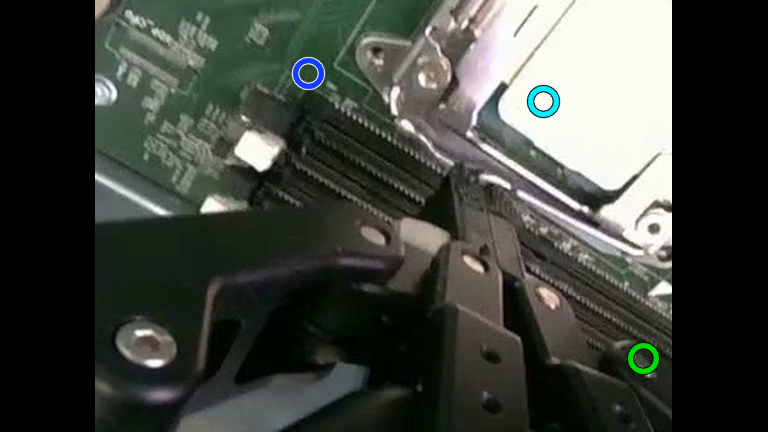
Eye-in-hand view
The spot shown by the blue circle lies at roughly 0.165 m from the camera.
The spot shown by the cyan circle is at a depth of 0.154 m.
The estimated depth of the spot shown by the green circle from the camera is 0.117 m.
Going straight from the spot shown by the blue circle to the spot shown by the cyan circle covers 0.056 m.
